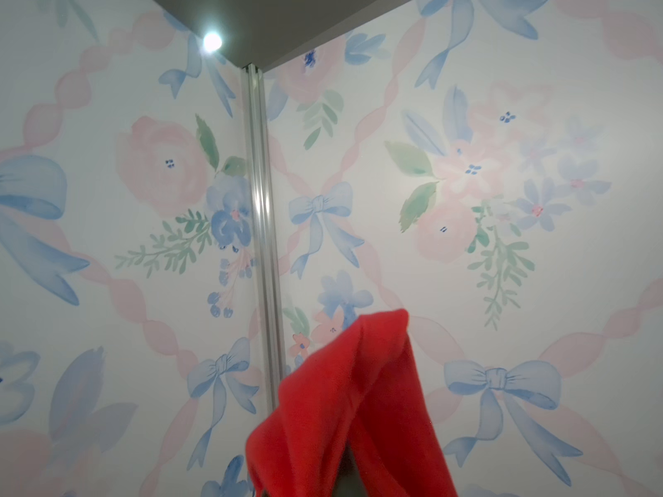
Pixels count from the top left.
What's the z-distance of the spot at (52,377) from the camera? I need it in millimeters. Roughly 272 mm from the viewpoint.
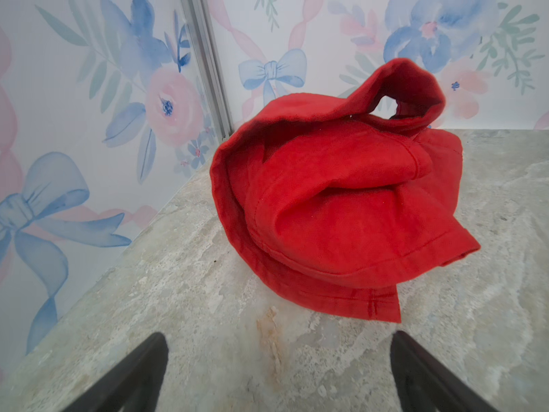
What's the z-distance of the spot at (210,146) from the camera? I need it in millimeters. Roughly 531 mm from the viewpoint.
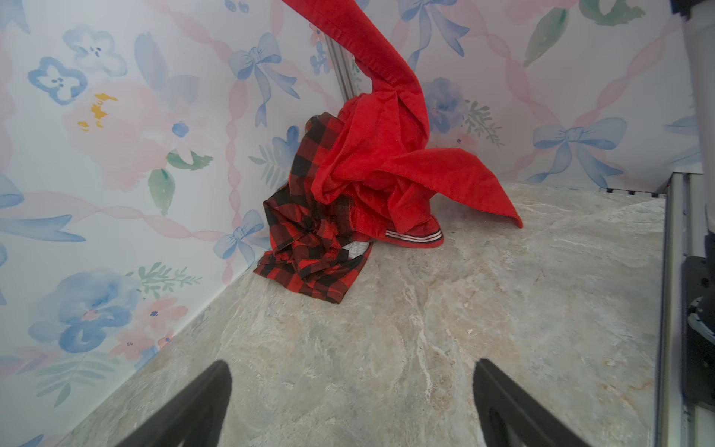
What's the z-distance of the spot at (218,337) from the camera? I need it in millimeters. Roughly 522 mm from the viewpoint.
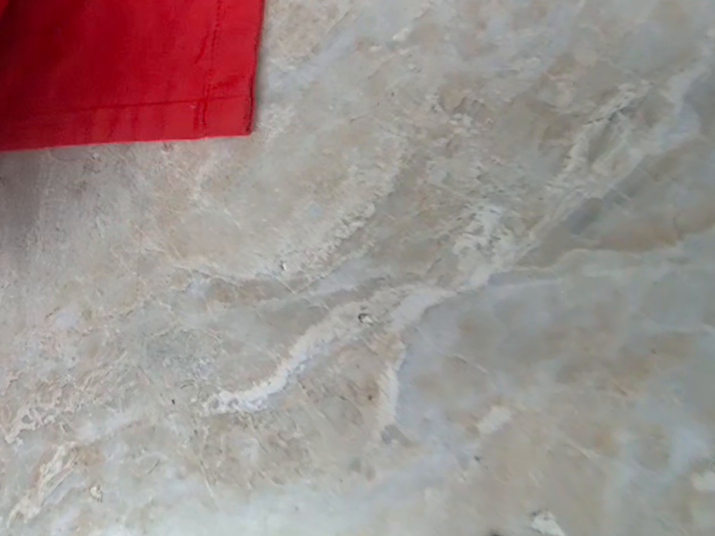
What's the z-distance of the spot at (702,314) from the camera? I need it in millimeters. Roughly 219 mm from the viewpoint.
